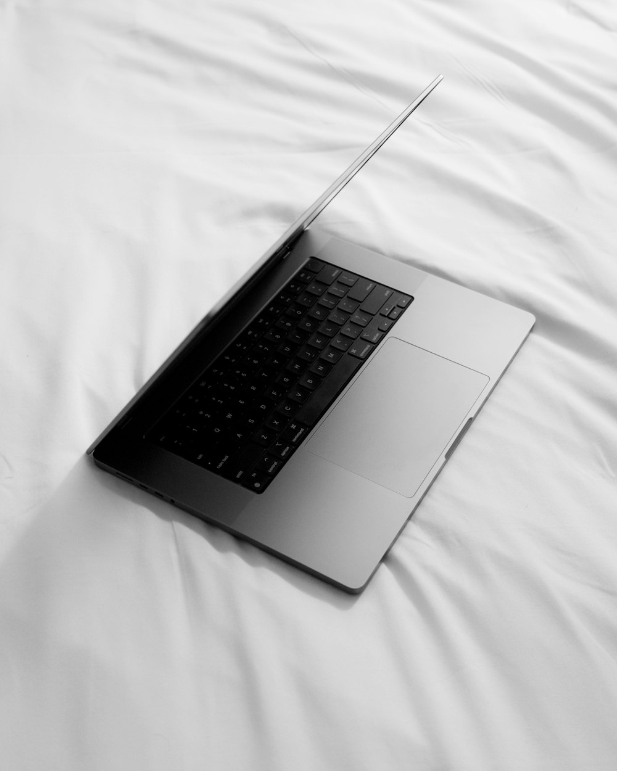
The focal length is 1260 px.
Along the viewing direction, how far away is the trackpad?
Answer: 1.079 m
Along the viewing direction, how far away is the spacebar key located at [327, 390]?
Answer: 1.095 m
Along the viewing direction, how far away is the spot at [432, 469]?
Answer: 1.042 m
Along the viewing direction, how far away is the laptop keyboard?
Answer: 1.104 m
